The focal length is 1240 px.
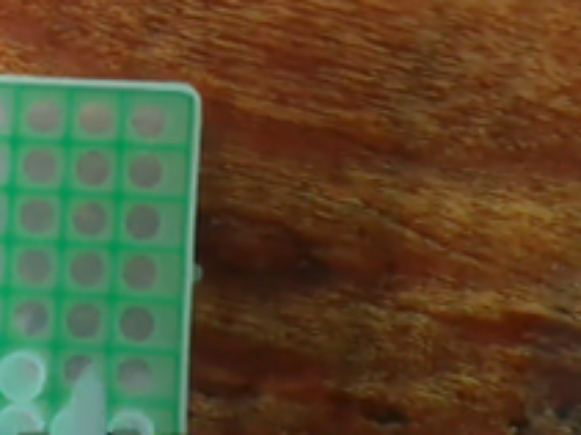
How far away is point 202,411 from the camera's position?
54.8 centimetres

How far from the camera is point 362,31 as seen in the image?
1.807ft

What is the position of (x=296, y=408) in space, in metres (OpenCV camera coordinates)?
(0.002, 0.082, 0.553)

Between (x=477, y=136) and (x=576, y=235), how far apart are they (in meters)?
0.059

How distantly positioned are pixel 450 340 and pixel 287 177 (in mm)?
98

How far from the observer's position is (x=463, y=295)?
0.559 metres

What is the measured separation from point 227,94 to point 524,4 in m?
0.135

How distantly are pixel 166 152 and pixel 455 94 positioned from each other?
0.621 ft

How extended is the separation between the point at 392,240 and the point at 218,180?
79mm

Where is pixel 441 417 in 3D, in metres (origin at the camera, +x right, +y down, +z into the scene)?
(0.063, 0.085, 0.560)

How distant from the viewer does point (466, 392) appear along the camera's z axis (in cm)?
56.1

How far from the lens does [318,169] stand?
1.806 feet

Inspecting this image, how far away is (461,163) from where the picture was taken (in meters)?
0.557

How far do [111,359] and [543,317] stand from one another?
22.8 centimetres

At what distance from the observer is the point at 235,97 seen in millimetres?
545

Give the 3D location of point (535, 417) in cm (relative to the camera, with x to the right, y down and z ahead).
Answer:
(10.2, 8.4, 56.4)

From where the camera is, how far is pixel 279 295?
550mm

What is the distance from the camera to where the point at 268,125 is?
1.796 feet
